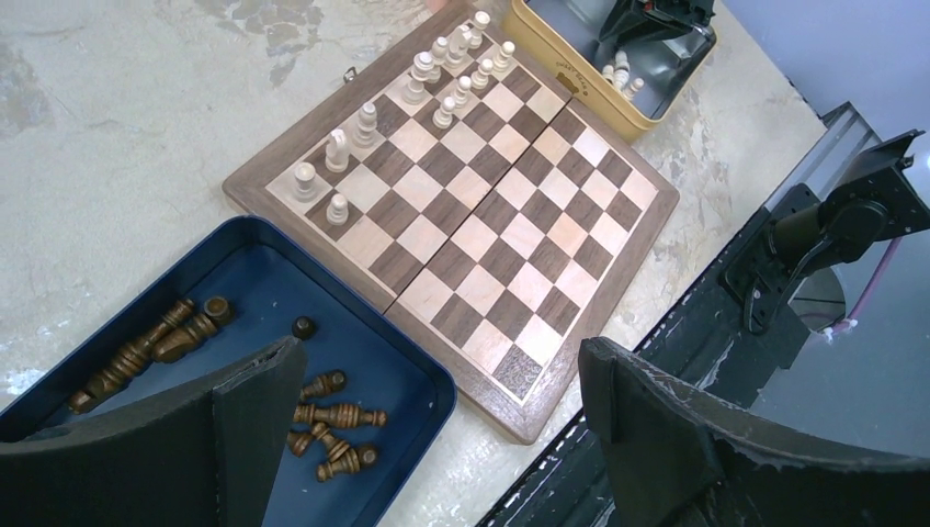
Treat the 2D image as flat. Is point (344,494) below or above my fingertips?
below
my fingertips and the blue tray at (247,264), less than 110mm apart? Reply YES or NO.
NO
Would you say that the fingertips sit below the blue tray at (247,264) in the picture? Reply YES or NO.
YES
